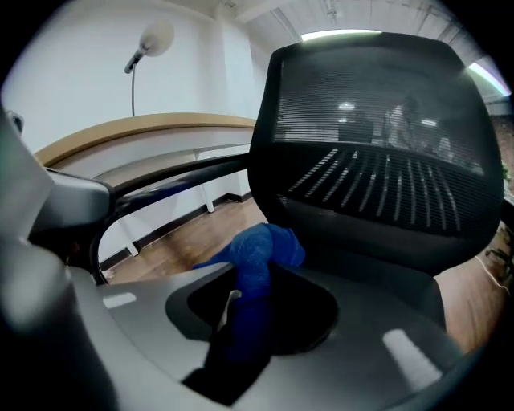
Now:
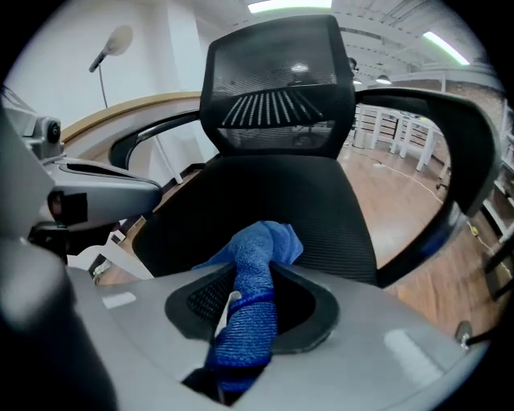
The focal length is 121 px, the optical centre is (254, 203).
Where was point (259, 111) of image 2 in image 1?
[369, 188]
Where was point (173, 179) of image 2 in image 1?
[204, 206]
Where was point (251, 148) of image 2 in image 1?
[324, 237]
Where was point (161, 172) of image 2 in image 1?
[193, 198]
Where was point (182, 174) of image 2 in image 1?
[215, 202]
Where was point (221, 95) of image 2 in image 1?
[295, 135]
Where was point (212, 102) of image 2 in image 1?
[276, 144]
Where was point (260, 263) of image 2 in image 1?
on the gripper
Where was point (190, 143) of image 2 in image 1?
hidden
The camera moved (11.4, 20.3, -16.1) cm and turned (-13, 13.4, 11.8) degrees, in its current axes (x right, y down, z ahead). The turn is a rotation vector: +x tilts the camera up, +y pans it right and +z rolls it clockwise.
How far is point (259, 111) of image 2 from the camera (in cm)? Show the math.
Same point in image 1: (369, 188)
Lens distortion: too large to triangulate
Estimated depth ≈ 33.3 cm
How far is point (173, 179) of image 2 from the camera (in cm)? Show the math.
Same point in image 1: (204, 206)
Lens distortion: too large to triangulate
Estimated depth ≈ 139.2 cm
